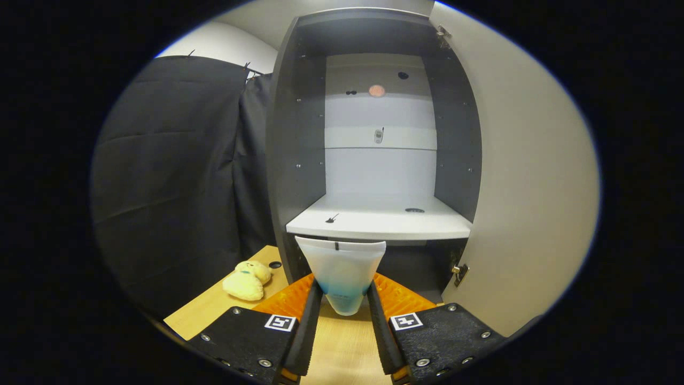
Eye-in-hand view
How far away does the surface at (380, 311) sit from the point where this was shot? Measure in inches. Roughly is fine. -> 3 in
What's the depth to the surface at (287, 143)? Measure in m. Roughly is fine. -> 0.29 m
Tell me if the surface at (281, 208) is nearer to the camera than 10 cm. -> no
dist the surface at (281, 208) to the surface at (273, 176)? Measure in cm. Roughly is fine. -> 7 cm
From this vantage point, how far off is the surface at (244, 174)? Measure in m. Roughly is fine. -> 0.82 m
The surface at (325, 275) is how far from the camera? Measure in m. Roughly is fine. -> 0.10 m
